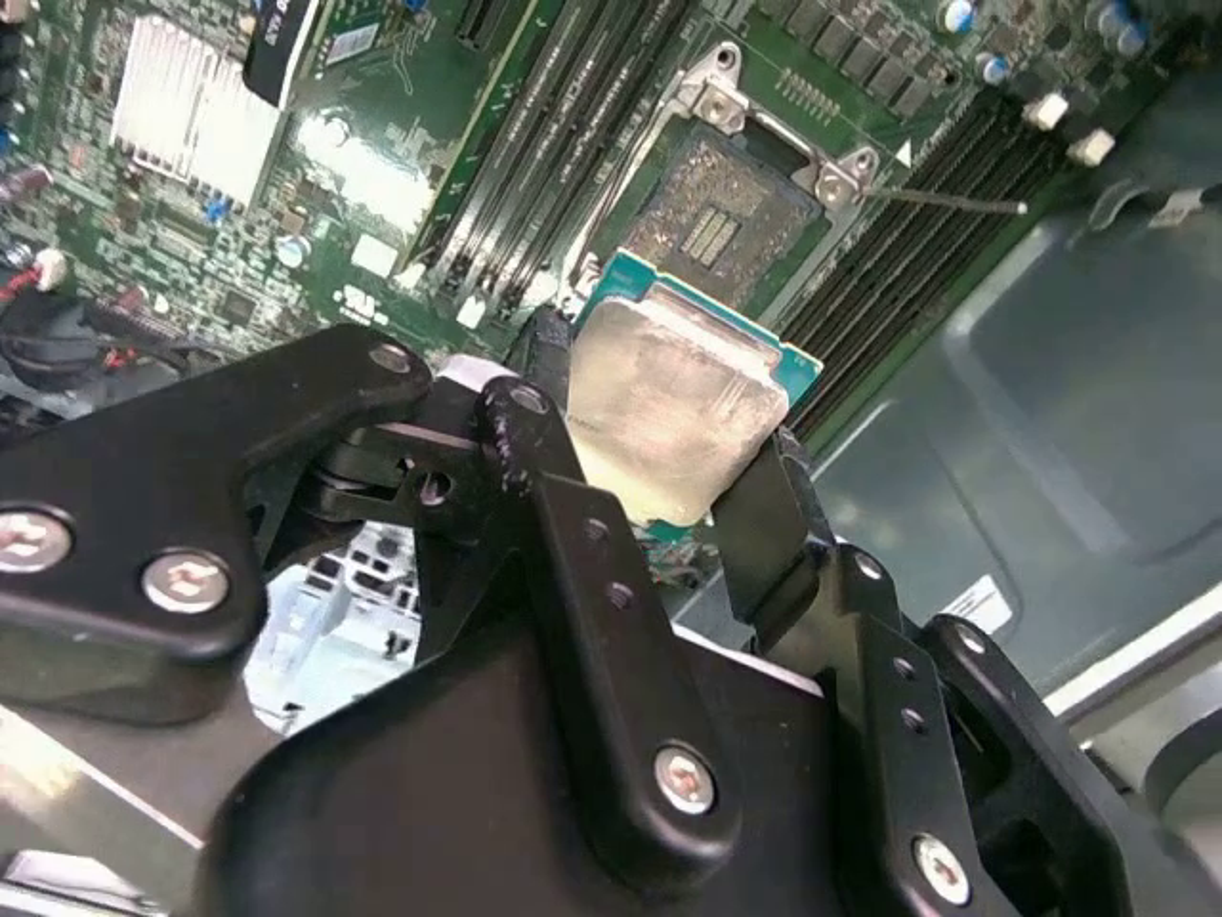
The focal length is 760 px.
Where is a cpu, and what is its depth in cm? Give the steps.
Location: (673, 405)
Edges: (572, 351), (753, 456)
Size in the image = √((753 - 572)² + (456 - 351)²) = 209 px
Physical size ≈ 4.1 cm
Distance = focal length × physical size / size in the image = 760 × 4.1 / 209 = 14.9 cm
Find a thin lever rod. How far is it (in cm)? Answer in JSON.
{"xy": [955, 201], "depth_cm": 24.8}
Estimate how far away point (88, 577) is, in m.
0.056
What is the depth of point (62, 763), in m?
0.054
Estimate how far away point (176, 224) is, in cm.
25.9
